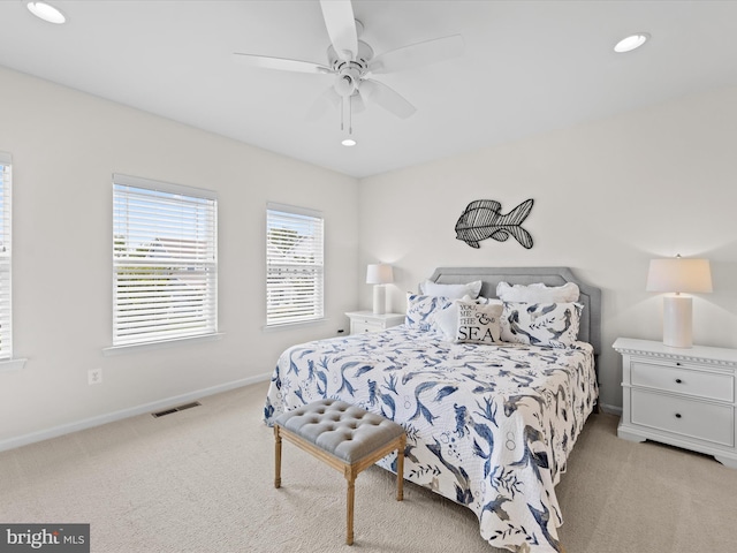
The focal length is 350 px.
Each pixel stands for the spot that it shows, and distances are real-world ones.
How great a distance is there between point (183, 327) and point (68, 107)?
77.3 inches

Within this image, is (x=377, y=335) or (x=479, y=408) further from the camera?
(x=377, y=335)

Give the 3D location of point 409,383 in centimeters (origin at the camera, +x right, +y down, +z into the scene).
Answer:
(23, 61, 196)

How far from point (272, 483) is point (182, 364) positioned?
1.76 meters

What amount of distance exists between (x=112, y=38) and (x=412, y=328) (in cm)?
314

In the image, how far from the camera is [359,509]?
1851 mm

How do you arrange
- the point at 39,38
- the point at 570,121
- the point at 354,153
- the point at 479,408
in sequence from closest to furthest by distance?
the point at 479,408 < the point at 39,38 < the point at 570,121 < the point at 354,153

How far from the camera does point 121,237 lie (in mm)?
2904

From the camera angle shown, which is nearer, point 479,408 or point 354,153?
point 479,408

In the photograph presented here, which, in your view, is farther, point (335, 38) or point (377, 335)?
point (377, 335)

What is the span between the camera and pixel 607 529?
1.69m

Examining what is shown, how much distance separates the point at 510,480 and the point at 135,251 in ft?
10.6

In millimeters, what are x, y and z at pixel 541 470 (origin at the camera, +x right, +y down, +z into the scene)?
(752, 842, 1497)

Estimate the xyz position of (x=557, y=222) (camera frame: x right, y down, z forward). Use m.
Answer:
(1.84, -0.52, 3.35)

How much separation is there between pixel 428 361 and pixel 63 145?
3.13 meters

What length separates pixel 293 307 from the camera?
4.28 m

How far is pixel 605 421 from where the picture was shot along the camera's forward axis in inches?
115

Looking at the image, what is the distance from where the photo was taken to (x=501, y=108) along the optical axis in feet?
9.48

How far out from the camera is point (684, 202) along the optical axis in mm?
2758

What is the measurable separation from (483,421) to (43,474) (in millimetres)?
2646

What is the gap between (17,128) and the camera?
2.42 m

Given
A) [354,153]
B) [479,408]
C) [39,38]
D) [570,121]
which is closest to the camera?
[479,408]

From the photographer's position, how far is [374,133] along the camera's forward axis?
11.2ft
